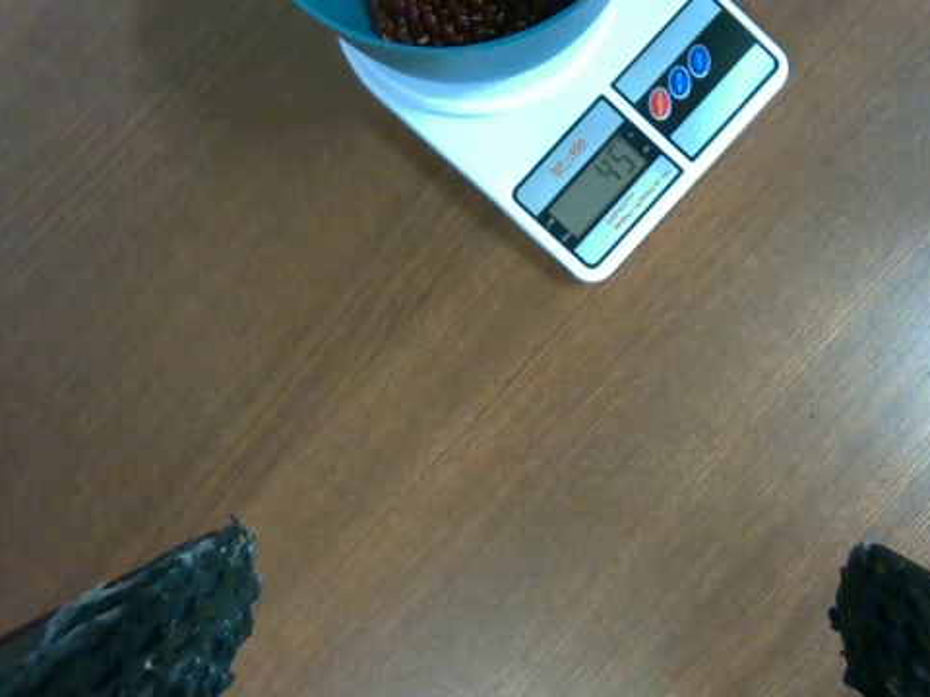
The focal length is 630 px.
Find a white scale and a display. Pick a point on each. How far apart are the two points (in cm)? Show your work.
White scale: pixel (584, 138), depth ≈ 30.9 cm
Display: pixel (615, 171), depth ≈ 31.0 cm
Difference in the image plane ≈ 2.2 cm
Depth difference = 31.0 - 30.9 = 0.1 cm
Total distance = √(difference in the image plane² + depth difference²) = √(2.2² + 0.1²) = 2.2 cm
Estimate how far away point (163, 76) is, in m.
0.343
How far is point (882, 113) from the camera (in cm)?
32.5
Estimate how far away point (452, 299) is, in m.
0.328
